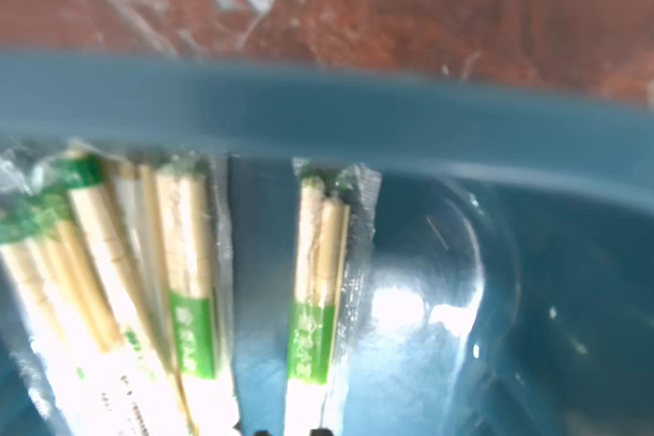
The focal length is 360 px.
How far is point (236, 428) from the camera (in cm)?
11.8
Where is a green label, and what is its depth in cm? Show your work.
Location: (310, 339)
Endpoints: (289, 341), (332, 345)
Size in pixels = √((332 − 289)² + (345 − 341)²) = 43 px
True size ≈ 1.2 cm
Depth = focal length × true size / size in pixels = 360 × 1.2 / 43 = 10.0 cm
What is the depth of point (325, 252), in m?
0.092
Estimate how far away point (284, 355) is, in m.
0.111
